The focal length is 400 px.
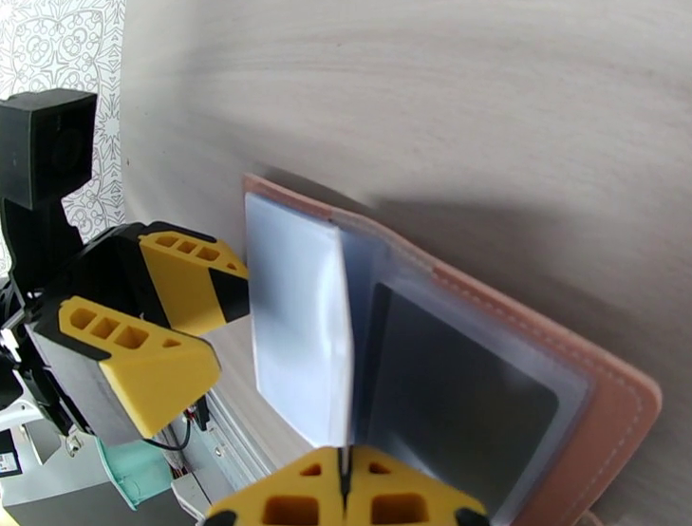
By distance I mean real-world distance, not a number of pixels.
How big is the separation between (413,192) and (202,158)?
15.3cm

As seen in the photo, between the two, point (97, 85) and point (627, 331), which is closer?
point (627, 331)

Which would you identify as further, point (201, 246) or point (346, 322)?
point (201, 246)

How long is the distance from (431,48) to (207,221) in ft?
0.561

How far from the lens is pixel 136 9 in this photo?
13.04 inches

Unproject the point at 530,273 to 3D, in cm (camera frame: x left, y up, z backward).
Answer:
(-3.7, -0.2, -7.5)

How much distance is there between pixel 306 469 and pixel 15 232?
16.2cm

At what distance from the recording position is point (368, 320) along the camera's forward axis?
106 mm

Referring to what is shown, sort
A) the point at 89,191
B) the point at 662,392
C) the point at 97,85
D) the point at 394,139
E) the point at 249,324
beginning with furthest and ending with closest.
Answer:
the point at 89,191
the point at 97,85
the point at 249,324
the point at 394,139
the point at 662,392

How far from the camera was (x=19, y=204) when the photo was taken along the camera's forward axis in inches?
4.63

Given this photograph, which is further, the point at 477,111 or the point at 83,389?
the point at 83,389

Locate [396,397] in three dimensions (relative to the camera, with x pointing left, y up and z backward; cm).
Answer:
(-1.4, -3.6, -10.4)

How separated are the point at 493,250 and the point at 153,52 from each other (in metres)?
0.325

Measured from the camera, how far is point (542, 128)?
6.6cm

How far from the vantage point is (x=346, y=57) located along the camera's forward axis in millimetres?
103

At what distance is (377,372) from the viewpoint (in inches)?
4.26

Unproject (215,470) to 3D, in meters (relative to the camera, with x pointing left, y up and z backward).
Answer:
(0.160, -0.250, -0.417)

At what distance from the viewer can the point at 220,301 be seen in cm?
17.0

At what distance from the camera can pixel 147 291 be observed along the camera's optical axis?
178 mm

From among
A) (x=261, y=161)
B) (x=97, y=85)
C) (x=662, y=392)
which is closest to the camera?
(x=662, y=392)

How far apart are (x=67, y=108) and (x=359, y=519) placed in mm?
166

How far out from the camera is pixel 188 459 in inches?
22.87

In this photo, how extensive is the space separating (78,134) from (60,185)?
2.3 centimetres
